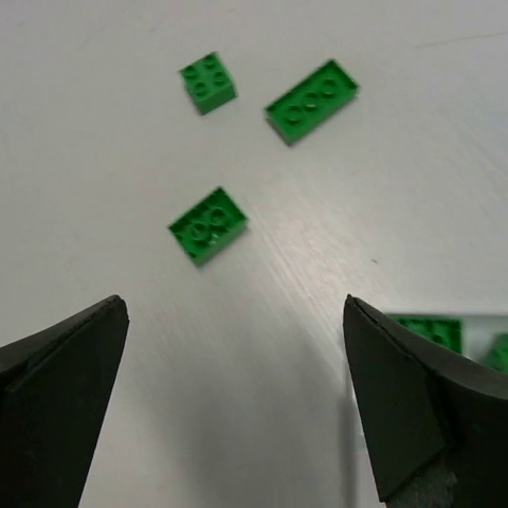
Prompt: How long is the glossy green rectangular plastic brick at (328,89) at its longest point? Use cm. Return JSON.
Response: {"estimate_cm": 6.7}

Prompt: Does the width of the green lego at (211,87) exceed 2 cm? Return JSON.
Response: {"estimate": true}

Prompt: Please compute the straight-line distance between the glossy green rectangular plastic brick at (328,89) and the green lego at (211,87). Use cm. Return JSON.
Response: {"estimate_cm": 8.7}

